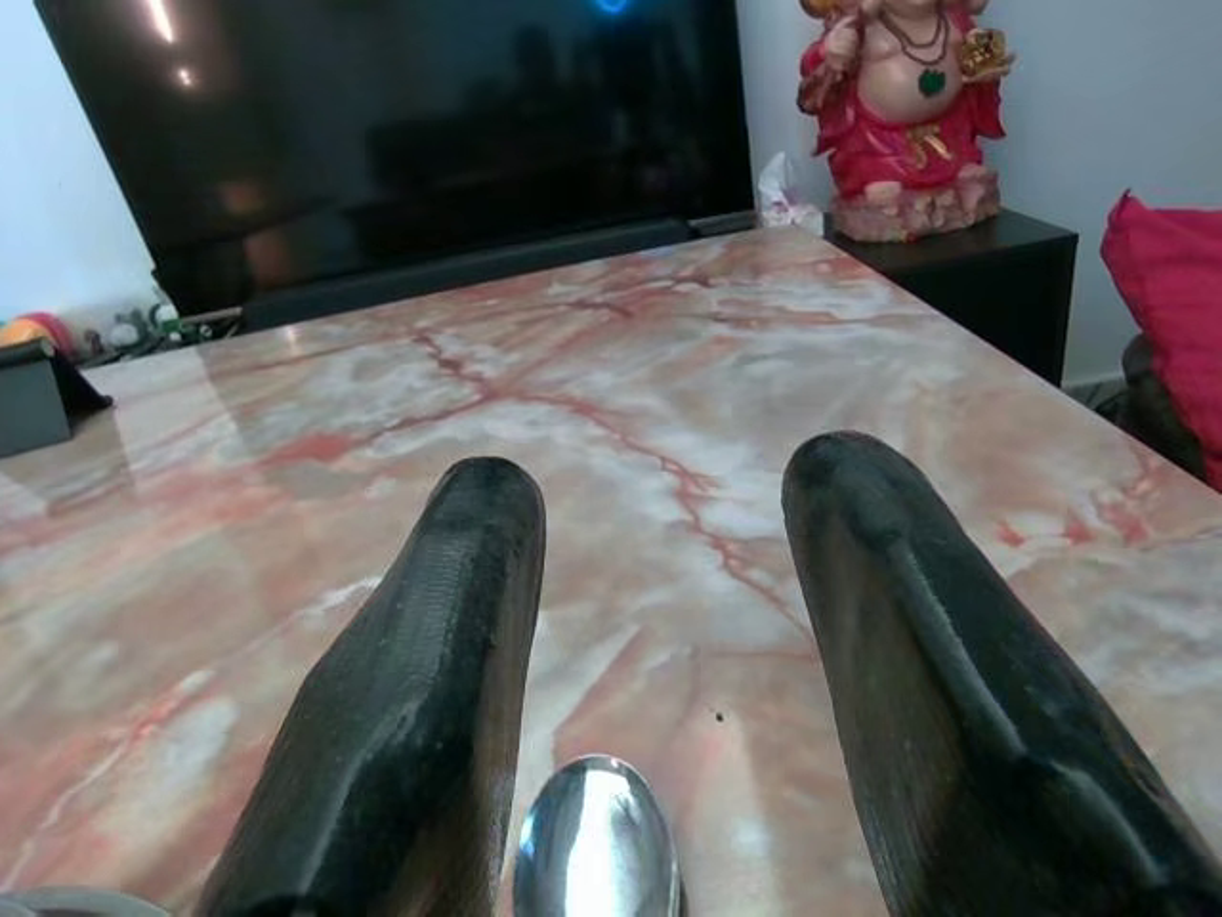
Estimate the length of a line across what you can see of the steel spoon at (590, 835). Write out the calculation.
Physical span ~ 3.6 cm
Endpoints: (522, 835), (671, 835)
Apparent span = 671 - 522 = 149 px
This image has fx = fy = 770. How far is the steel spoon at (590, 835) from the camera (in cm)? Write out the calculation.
Depth = focal length * physical span / apparent span = 770 * 3.6 / 149 = 18.6 cm
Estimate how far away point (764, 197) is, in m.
1.278
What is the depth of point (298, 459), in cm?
46.6
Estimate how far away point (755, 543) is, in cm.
30.5
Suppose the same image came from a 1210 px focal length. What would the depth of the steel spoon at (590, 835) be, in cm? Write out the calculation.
Depth = focal length * physical span / apparent span = 1210 * 3.6 / 149 = 29.2 cm
